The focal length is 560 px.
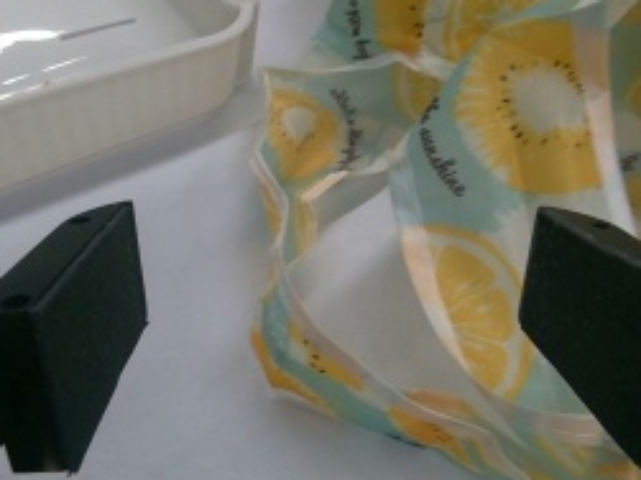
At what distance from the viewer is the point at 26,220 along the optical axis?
0.18 m

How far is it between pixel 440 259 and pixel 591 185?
0.131ft

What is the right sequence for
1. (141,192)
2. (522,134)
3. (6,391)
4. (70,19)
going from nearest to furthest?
(6,391) → (522,134) → (141,192) → (70,19)

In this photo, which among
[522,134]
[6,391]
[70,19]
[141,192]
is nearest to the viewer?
[6,391]

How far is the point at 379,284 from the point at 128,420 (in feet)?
0.30

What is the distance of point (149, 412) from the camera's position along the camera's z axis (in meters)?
0.16

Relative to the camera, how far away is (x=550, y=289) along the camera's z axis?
0.10m

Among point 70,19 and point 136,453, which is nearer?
point 136,453

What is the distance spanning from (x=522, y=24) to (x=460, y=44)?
6.2 centimetres

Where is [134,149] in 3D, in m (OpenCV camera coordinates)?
(-0.072, -0.035, 0.211)

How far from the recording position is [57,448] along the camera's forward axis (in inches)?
2.91

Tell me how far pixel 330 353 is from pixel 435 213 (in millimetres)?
46

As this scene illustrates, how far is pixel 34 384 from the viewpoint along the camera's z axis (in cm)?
7.1

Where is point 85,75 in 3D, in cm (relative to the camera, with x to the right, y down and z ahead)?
(-7.5, -5.3, 17.4)

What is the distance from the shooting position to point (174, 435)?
6.05 inches

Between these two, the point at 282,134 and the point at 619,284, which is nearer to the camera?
the point at 619,284

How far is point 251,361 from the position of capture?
6.72 inches

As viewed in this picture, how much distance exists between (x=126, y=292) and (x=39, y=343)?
0.03 metres

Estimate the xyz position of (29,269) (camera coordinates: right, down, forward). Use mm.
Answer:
(-42, 4, 78)

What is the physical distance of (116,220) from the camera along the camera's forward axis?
0.10m

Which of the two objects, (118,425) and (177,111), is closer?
(118,425)

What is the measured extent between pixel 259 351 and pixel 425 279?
5.3 centimetres

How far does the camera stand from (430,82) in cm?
20.5
